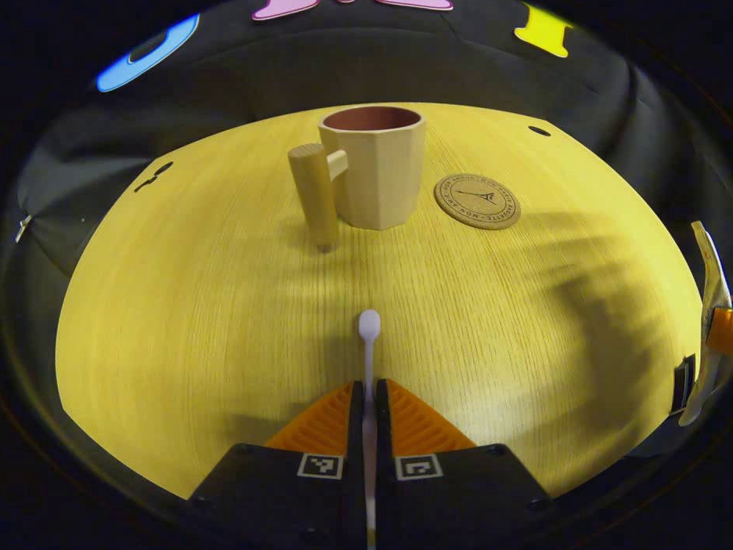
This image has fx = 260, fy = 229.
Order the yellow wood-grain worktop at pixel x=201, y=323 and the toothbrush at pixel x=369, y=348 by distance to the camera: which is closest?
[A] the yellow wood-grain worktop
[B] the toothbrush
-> [B]
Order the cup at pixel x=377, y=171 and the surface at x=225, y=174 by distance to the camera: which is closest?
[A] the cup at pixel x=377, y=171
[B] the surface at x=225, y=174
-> [A]
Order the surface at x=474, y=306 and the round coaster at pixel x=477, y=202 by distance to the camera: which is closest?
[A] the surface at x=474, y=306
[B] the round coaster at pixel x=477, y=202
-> [A]
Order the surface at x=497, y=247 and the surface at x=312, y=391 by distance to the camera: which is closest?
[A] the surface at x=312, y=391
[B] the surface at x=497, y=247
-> [A]
